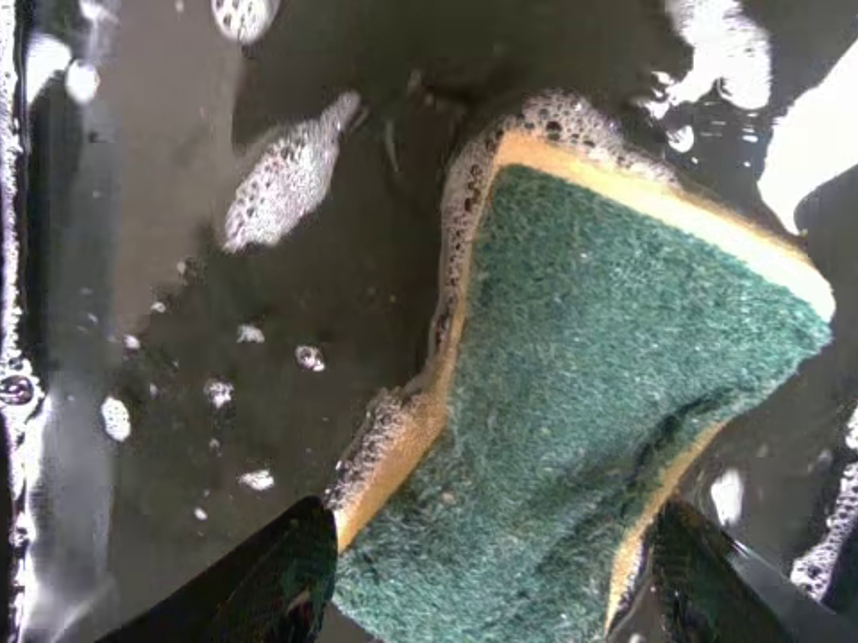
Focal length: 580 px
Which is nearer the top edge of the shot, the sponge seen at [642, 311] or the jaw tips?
The sponge seen at [642, 311] is nearer the top of the shot than the jaw tips.
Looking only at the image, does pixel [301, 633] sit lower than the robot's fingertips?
Yes.
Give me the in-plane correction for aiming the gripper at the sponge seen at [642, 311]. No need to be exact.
About 3 cm right and 3 cm up.
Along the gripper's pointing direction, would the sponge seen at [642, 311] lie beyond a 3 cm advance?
No
